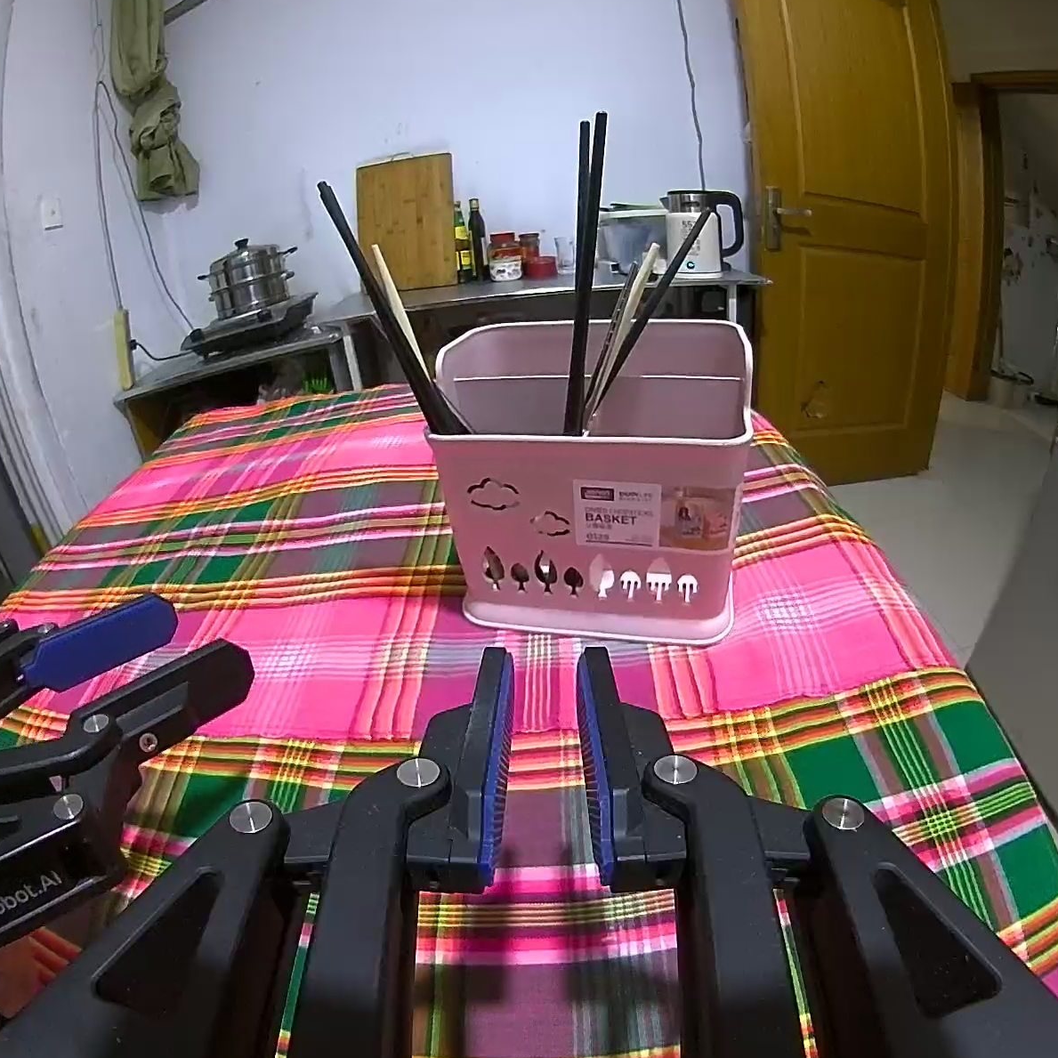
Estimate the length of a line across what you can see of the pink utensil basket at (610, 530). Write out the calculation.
Real size: about 13.5 cm
Opposite edges: (440, 482), (741, 482)
Apparent size = 741 - 440 = 301 px
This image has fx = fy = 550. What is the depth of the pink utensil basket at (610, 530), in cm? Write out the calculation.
Depth = focal length * real size / apparent size = 550 * 13.5 / 301 = 24.7 cm
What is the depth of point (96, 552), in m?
0.40
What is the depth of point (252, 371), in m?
1.37
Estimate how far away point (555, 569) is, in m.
0.27
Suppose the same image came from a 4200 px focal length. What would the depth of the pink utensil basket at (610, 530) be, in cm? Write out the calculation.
Depth = focal length * real size / apparent size = 4200 * 13.5 / 301 = 188.4 cm
